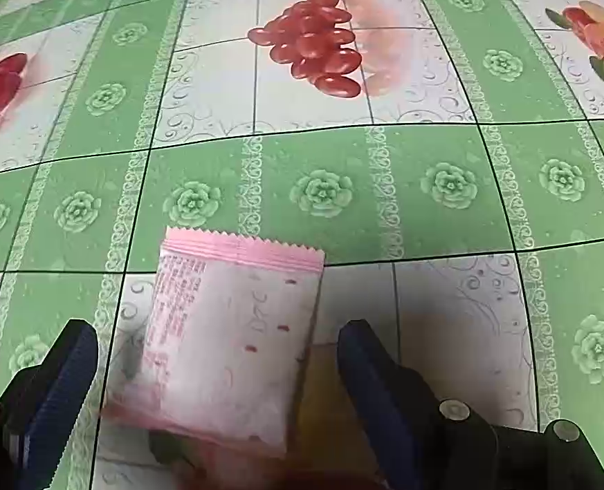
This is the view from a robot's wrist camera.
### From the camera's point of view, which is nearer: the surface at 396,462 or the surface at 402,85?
For the surface at 396,462 versus the surface at 402,85, closer to the camera is the surface at 396,462.

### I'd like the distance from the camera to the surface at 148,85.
The distance between the lens and the surface at 148,85 is 192 millimetres.

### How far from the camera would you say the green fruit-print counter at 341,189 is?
In this image, the depth of the green fruit-print counter at 341,189 is roughly 155 millimetres.

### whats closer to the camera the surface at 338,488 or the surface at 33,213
Of the surface at 338,488 and the surface at 33,213, the one in front from the camera's view is the surface at 338,488.

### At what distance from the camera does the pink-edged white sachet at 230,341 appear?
Relative to the camera, the pink-edged white sachet at 230,341 sits at a depth of 128 millimetres.

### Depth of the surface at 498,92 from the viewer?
Looking through the camera, the surface at 498,92 is about 172 millimetres away.

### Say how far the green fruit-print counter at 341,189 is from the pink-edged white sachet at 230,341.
The estimated distance from the pink-edged white sachet at 230,341 to the green fruit-print counter at 341,189 is 67 millimetres.

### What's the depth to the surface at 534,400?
The depth of the surface at 534,400 is 115 millimetres.

